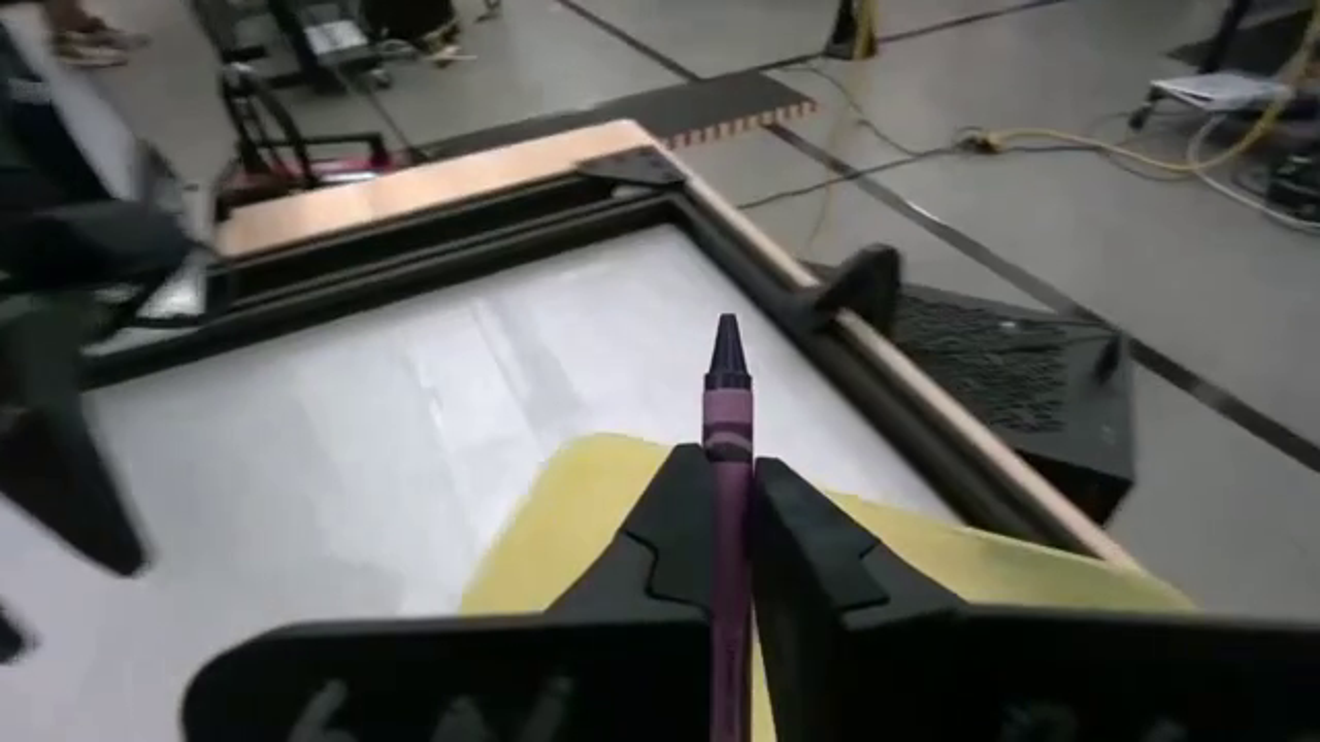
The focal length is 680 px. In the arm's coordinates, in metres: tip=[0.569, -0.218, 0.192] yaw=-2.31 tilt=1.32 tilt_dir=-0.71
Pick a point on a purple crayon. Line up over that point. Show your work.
Purple crayon: pixel (724, 444)
Going straight down, the gripper lands at: (729, 486)
Gap right in the picture ≈ -0.001 m
Gap up in the picture ≈ 0.001 m
Picture right, in the arm's axes = (cos(yaw), sin(yaw)) = (cos(-2.31), sin(-2.31)) = (-0.674, -0.739)
Picture up, in the arm's axes = (-sin(yaw), cos(yaw)) = (0.739, -0.674)
Move = gap right * picture right + gap up * picture up = -0.001 * (-0.674, -0.739) + 0.001 * (0.739, -0.674) = (0.001, 0.000) m
Goal = tip + move = (0.569, -0.218) + (0.001, 0.000) = (0.570, -0.218) m
Distance to move = sqrt(0.001^2 + 0.000^2) = 0.001 m
Lined up before the move (within 0.02 m)? 0.001 < 0.02, so yes
